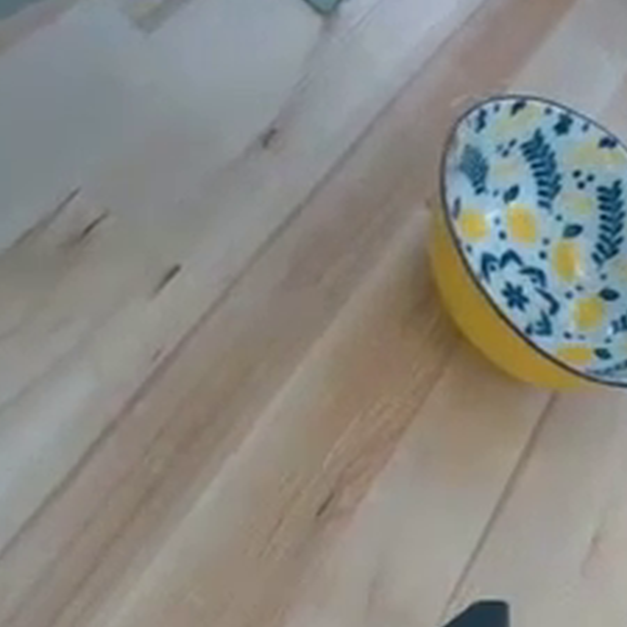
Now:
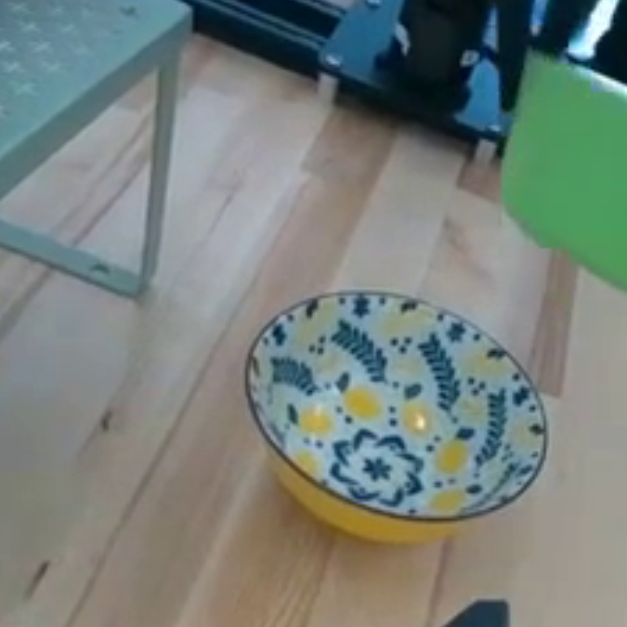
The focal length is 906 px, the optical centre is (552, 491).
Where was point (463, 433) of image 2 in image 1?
[607, 293]
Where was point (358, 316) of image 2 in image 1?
[555, 132]
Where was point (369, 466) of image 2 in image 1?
[508, 290]
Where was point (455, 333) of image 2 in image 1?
out of view
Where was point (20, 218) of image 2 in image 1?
out of view
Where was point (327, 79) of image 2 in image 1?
out of view
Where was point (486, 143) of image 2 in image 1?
out of view
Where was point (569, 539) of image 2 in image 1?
out of view
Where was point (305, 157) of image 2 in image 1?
out of view
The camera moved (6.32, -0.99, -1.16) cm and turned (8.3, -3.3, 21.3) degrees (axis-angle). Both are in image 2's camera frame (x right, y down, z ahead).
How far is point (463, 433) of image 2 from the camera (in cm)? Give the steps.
Match in image 1: (607, 293)
Lens distortion: small
Corrected for the turn = (607, 293) rotated by (-8.3, 3.3, -21.3) degrees = (606, 408)
Disparity in x = 606 - 463 = 143 px
Pixels from centre = 606 - 552 = 54 px
Depth = (focal length × move right - pixels from centre × move ahead) / disparity = (906 × 6.32 - 54 × (-1.16)) / 143 = (5725.92 - (-62.64)) / 143 = 5788.56 / 143 = 40.5 cm
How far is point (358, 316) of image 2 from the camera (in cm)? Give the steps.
Match in image 1: (555, 132)
Lens distortion: small
Corrected for the turn = (555, 132) rotated by (-8.3, 3.3, -21.3) degrees = (504, 287)
Disparity in x = 504 - 358 = 146 px
Pixels from centre = 504 - 552 = -48 px
Depth = (focal length × move right - pixels from centre × move ahead) / disparity = (906 × 6.32 - (-48) × (-1.16)) / 146 = (5725.92 - 55.68) / 146 = 5670.24 / 146 = 38.8 cm
